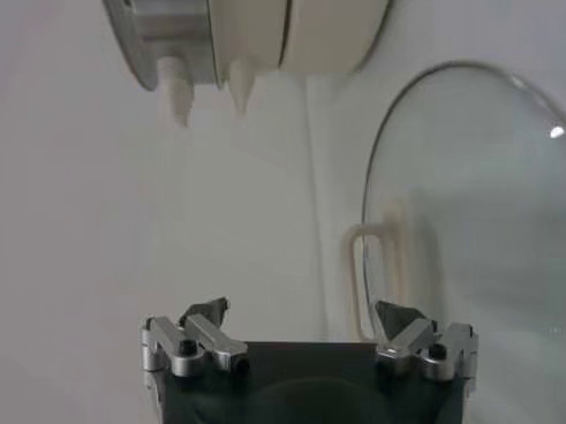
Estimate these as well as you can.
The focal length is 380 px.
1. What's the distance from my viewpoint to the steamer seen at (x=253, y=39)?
0.311 meters.
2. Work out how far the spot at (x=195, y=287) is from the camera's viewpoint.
About 0.626 meters from the camera.
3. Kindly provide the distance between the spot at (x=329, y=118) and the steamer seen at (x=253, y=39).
Around 0.224 meters, point to point.
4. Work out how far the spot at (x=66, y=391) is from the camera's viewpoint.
The spot at (x=66, y=391) sits about 0.602 meters away.
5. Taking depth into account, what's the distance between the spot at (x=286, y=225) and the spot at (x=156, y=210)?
That's roughly 0.216 meters.
